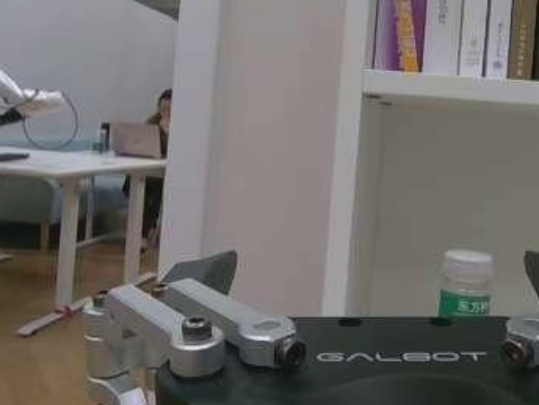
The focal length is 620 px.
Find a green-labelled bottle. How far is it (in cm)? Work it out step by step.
Pixel: (466, 283)
Endpoints: (441, 282), (490, 284)
Apparent size = sqrt((490 - 441)**2 + (284 - 282)**2) = 49 px
Real size ~ 3.8 cm
Distance from the camera = focal length * real size / apparent size = 620 * 3.8 / 49 = 48.1 cm
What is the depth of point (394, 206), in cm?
71.5
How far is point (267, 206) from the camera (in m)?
0.75
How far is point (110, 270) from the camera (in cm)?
363.3
